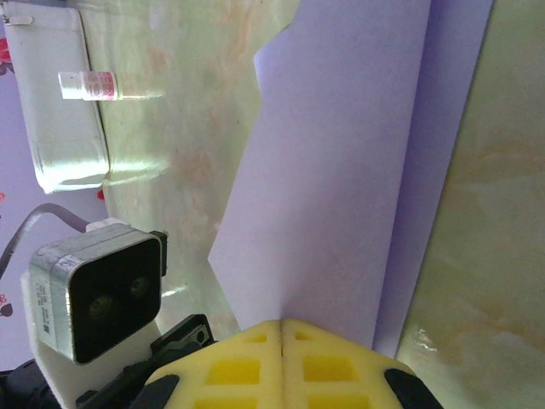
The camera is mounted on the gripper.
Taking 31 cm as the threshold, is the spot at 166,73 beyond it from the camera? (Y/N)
N.
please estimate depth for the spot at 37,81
About 44.7 cm.
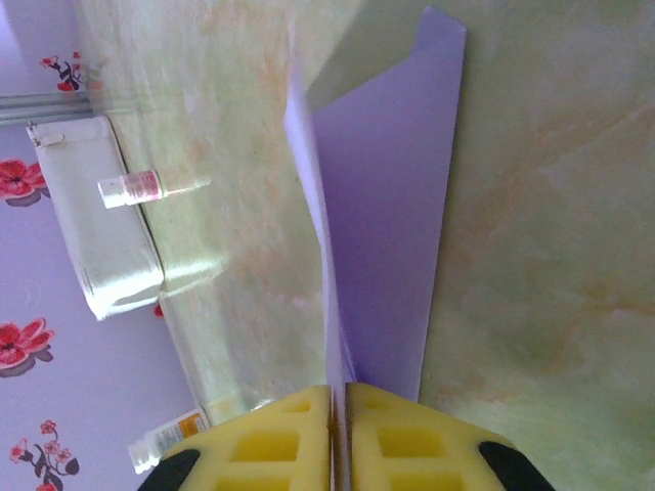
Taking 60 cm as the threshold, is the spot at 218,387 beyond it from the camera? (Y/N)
N.
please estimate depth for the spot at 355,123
About 11.2 cm.
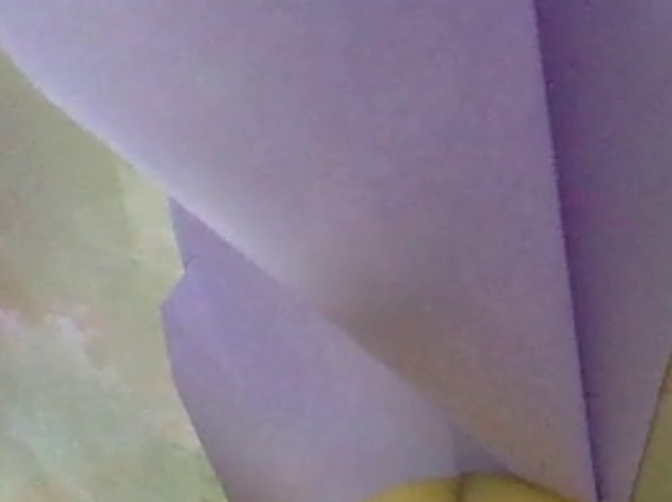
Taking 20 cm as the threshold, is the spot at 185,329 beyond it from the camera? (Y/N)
N.
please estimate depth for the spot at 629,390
About 7.7 cm.
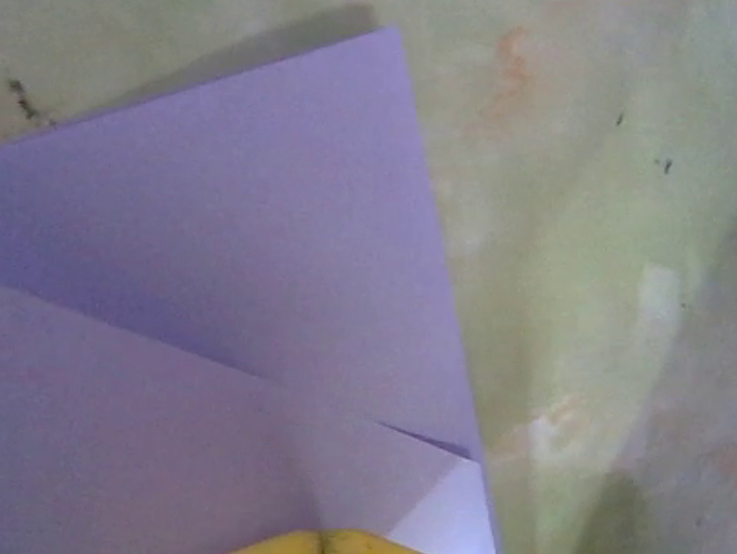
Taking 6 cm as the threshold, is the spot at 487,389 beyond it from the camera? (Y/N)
Y.
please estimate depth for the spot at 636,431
About 13.8 cm.
